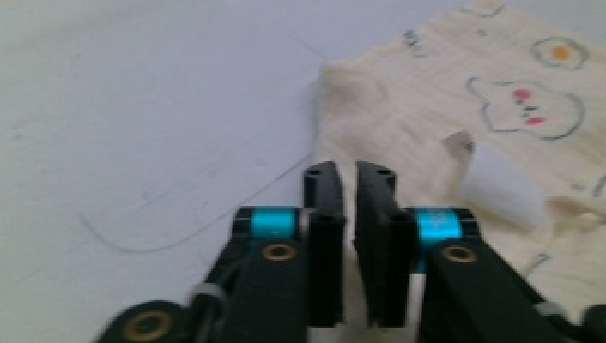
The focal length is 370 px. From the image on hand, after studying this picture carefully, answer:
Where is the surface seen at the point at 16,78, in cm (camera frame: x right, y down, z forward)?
(-15.0, -4.9, 19.8)

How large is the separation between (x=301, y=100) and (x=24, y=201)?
0.128 m

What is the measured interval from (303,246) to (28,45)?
0.231 metres

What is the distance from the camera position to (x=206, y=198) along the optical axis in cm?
15.2

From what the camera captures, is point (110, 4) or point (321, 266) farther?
point (110, 4)

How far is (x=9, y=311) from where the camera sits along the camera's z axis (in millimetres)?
122

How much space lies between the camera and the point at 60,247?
13.7 centimetres

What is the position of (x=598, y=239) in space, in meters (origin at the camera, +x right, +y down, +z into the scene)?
(0.116, 0.027, 0.143)

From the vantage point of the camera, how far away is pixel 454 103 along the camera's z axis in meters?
0.195

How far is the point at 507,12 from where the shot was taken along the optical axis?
0.259 m

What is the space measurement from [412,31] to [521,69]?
6.8 centimetres

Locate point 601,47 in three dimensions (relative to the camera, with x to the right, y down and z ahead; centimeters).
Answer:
(19.2, -8.0, 23.6)

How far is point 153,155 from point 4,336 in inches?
3.22

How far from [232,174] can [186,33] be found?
0.116 meters

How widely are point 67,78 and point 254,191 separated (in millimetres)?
127

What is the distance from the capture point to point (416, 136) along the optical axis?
6.75 inches

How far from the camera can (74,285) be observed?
0.128 metres

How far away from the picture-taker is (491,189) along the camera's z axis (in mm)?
141

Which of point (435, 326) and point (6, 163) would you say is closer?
point (435, 326)

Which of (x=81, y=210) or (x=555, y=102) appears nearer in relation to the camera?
(x=81, y=210)

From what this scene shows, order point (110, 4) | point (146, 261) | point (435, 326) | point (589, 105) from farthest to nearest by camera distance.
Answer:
1. point (110, 4)
2. point (589, 105)
3. point (146, 261)
4. point (435, 326)

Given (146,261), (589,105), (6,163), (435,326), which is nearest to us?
(435,326)

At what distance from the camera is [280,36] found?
0.751ft
